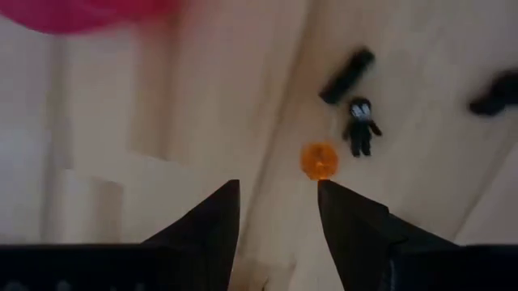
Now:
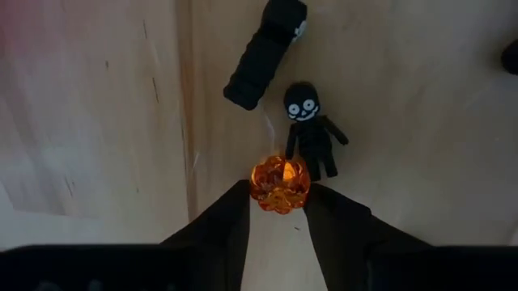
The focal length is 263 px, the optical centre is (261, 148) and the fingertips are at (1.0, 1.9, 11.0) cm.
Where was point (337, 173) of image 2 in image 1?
[372, 154]
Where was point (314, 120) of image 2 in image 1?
[366, 119]
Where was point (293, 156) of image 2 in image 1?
[347, 137]
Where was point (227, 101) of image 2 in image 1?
[318, 97]
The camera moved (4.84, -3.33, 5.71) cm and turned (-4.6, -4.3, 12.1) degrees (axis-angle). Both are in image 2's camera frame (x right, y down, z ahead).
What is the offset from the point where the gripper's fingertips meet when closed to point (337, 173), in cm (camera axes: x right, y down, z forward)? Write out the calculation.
In image 1: (372, 154)
Lens distortion: small
Without the rotation = (372, 154) rotated by (4.6, 4.3, -12.1) degrees = (393, 106)
Disparity in y = 106 − 173 = -67 px
Pixels from centre = 106 − 148 = -42 px
Depth = (focal length × move down − pixels from centre × move ahead) ÷ disparity = (263 × (-3.33) − (-42) × 5.71) ÷ (-67) = (-875.79 − (-239.82)) ÷ (-67) = -635.97 ÷ (-67) = 9.5 cm
Right of the camera = (x − centre x) × depth ÷ focal length = (337 − 261) × 9.5 ÷ 263 = 2.7 cm
Down from the camera = (y − centre y) × depth ÷ focal length = (173 − 148) × 9.5 ÷ 263 = 0.9 cm
From the fingertips = (right, down, depth) − fingertips = (2.7, 0.9, 9.5) − (1.0, 1.9, 11.0) = (1.7, -1.0, -1.5) cm
If I closed now, would that point be between the fingertips? maybe
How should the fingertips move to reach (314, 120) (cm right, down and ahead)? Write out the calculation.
In image 1: (366, 119)
Lens distortion: small
Without the rotation = (366, 119) rotated by (4.6, 4.3, -12.1) degrees = (380, 72)
Disparity in x = 380 − 314 = 66 px
Pixels from centre = 380 − 261 = 119 px
Depth = (focal length × move right − pixels from centre × move ahead) ÷ disparity = (263 × 4.84 − 119 × 5.71) ÷ 66 = (1272.92 − 679.49) ÷ 66 = 593.43 ÷ 66 = 9.0 cm
Right of the camera = (x − centre x) × depth ÷ focal length = (314 − 261) × 9.0 ÷ 263 = 1.8 cm
Down from the camera = (y − centre y) × depth ÷ focal length = (120 − 148) × 9.0 ÷ 263 = -1.0 cm
From the fingertips = (right, down, depth) − fingertips = (1.8, -1.0, 9.0) − (1.0, 1.9, 11.0) = (0.8, -2.9, -2.0) cm
If I closed now, would that point be between the fingertips? no
